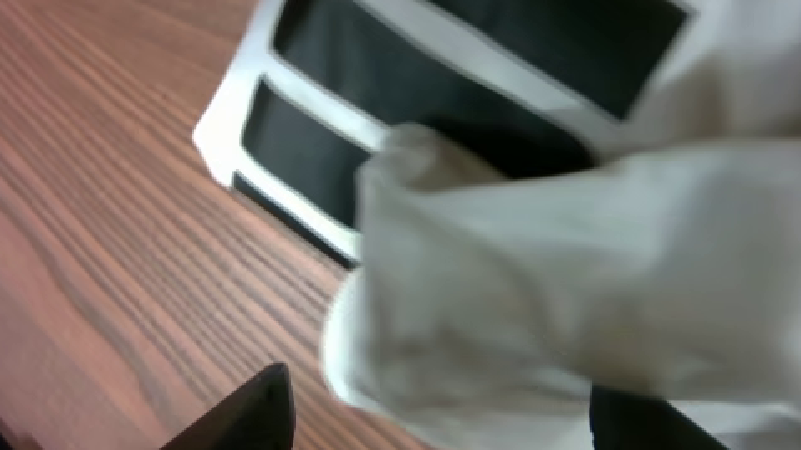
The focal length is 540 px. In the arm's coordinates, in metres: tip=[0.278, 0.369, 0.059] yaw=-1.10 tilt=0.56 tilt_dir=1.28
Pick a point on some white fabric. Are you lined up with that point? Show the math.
White fabric: pixel (744, 275)
Where the gripper would land: (458, 387)
Offset right in the image ~ 0.044 m
Offset up in the image ~ 0.023 m
Image right, in the arm's axes = (cos(yaw), sin(yaw)) = (cos(-1.10), sin(-1.10)) = (0.454, -0.891)
Image up, in the arm's axes = (-sin(yaw), cos(yaw)) = (0.891, 0.454)
Move = offset right * image right + offset up * image up = 0.044 * (0.454, -0.891) + 0.023 * (0.891, 0.454) = (0.040, -0.029) m
New position = tip + move = (0.278, 0.369) + (0.040, -0.029) = (0.318, 0.340) m
Distance to move = sqrt(0.040**2 + (-0.029)**2) = 0.049 m
Lined up (within 0.02 m)? 0.049 >= 0.02, so no
